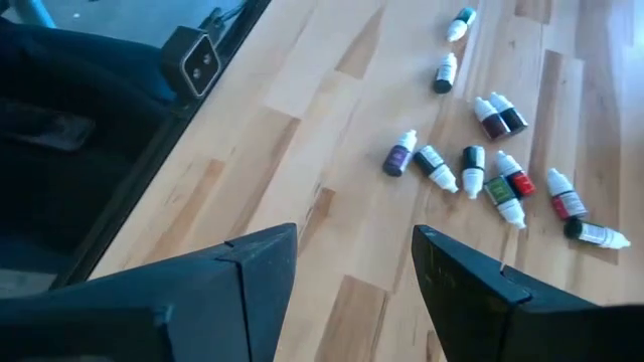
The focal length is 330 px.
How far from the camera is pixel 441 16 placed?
37.9 centimetres

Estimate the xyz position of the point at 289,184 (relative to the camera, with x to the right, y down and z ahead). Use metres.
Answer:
(-0.034, 0.002, 0.288)

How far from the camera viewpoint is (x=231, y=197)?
0.919 ft

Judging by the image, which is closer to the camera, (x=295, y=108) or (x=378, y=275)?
(x=378, y=275)

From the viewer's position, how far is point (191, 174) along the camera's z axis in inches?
11.24

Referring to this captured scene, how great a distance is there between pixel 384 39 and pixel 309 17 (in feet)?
0.290

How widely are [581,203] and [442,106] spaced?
15.0 cm

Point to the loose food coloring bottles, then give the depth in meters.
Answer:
(473, 166), 0.289 meters

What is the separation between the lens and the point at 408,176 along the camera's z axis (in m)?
0.299

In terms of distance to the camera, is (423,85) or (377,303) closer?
(377,303)

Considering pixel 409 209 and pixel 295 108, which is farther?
pixel 295 108

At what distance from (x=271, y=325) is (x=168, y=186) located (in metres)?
0.241

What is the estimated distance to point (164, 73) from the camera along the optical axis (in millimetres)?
271

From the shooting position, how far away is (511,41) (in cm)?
37.2

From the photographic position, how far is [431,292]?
9.0 centimetres

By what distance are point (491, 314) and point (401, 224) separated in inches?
8.69

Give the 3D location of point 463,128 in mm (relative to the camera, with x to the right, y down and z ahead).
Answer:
(135, -54, 323)

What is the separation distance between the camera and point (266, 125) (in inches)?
12.16
